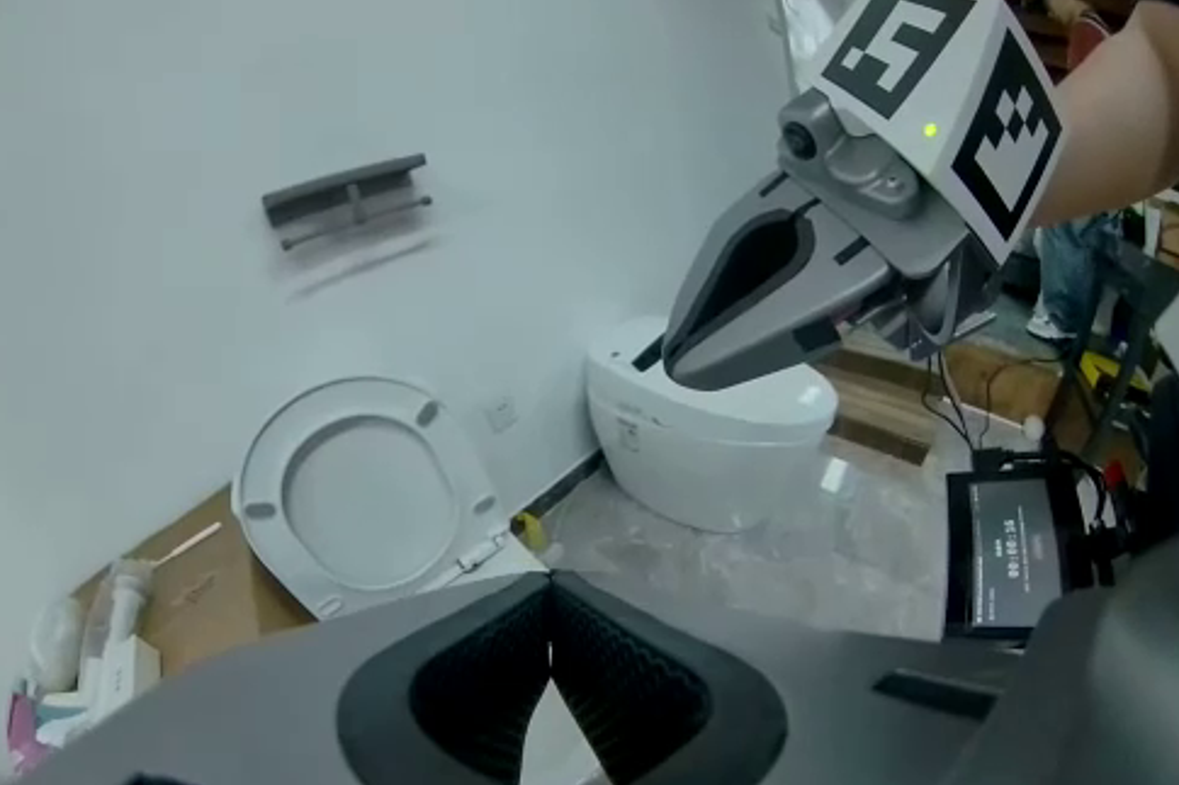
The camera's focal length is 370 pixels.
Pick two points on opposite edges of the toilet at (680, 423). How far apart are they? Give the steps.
Actual span ~ 59.3 cm
Endpoints: (589, 393), (804, 465)
Span in the image = sqrt((804 - 589)**2 + (465 - 393)**2) = 227 px
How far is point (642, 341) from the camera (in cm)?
102.1
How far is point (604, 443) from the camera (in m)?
1.142
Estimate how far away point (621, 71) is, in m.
0.910
